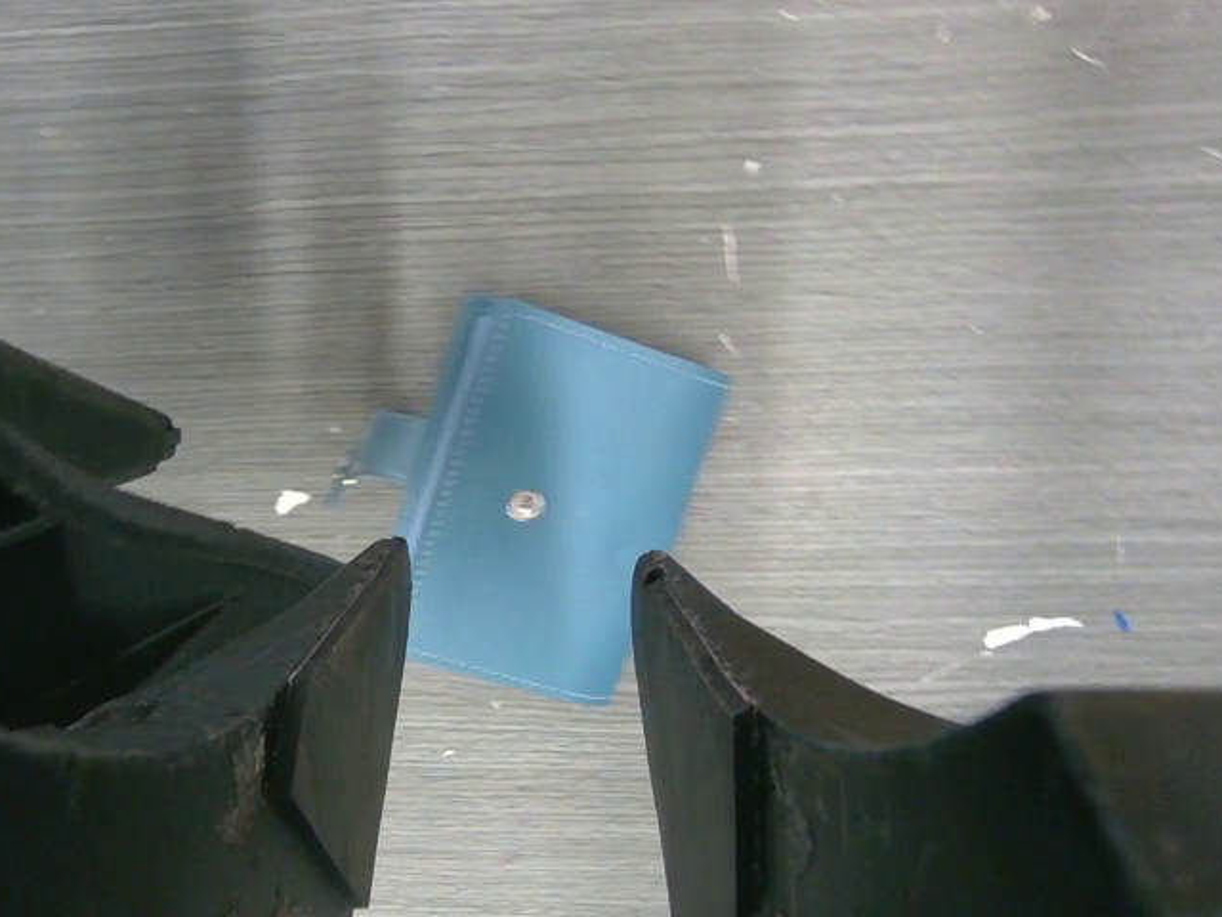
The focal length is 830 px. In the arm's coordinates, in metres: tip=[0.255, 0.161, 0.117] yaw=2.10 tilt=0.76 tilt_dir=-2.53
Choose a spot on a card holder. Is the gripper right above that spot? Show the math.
Card holder: pixel (566, 507)
Where the gripper would land: (542, 501)
Gap right in the image ≈ 0.006 m
Gap up in the image ≈ -0.001 m
Image right, in the arm's axes = (cos(yaw), sin(yaw)) = (cos(2.10), sin(2.10)) = (-0.505, 0.863)
Image up, in the arm's axes = (-sin(yaw), cos(yaw)) = (-0.863, -0.505)
Move = gap right × image right + gap up × image up = 0.006 × (-0.505, 0.863) + (-0.001) × (-0.863, -0.505) = (-0.002, 0.006) m
Target = tip + move = (0.255, 0.161) + (-0.002, 0.006) = (0.253, 0.167) m
Length of the move = √((-0.002)² + 0.006²) = 0.006 m
Lined up (within 0.02 m)? 0.006 < 0.02, so yes
